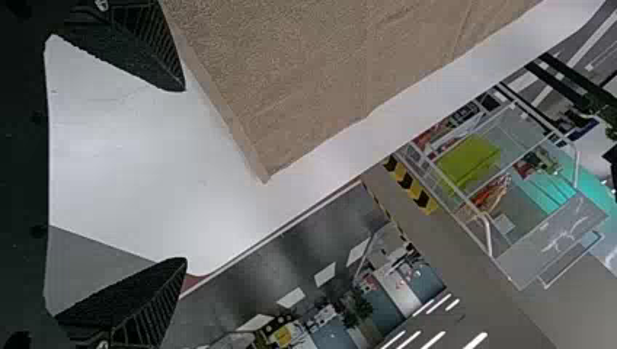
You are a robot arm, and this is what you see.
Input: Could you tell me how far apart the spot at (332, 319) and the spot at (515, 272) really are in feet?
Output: 42.5 feet
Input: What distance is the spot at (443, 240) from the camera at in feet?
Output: 8.2 feet
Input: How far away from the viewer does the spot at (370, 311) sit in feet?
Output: 43.1 feet
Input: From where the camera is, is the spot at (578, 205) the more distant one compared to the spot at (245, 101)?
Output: yes
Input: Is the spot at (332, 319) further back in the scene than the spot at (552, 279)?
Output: yes
